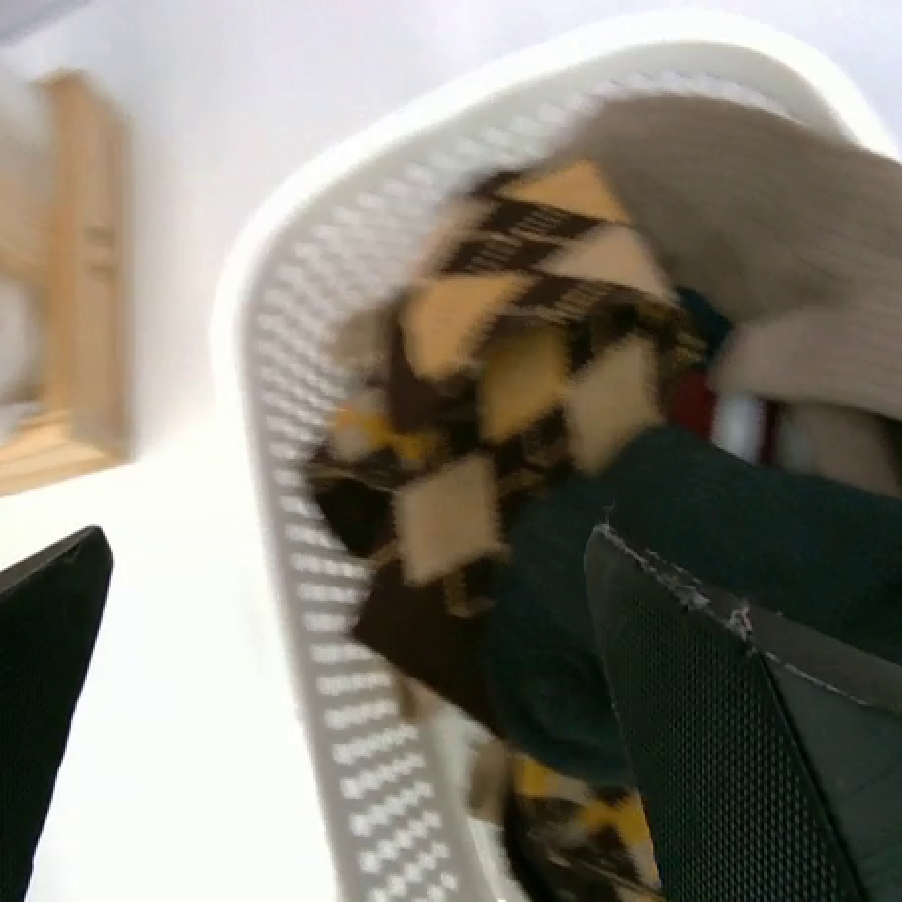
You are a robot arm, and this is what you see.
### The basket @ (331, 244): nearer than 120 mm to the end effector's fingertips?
No.

